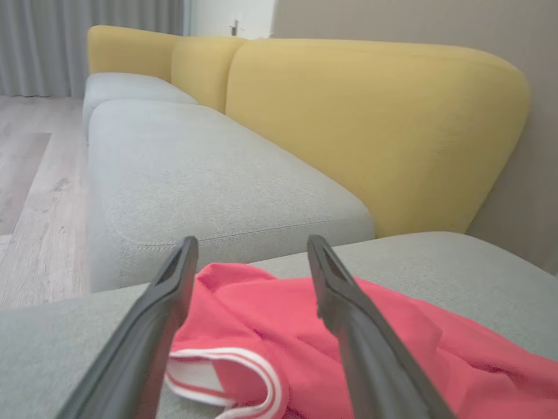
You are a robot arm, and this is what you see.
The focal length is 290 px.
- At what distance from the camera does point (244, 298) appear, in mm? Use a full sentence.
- The range from the camera to point (244, 298) is 201 millimetres.
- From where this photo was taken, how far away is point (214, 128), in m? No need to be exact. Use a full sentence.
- Looking through the camera, point (214, 128) is about 0.90 metres away.
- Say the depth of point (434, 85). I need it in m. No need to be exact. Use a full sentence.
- The depth of point (434, 85) is 0.59 metres.
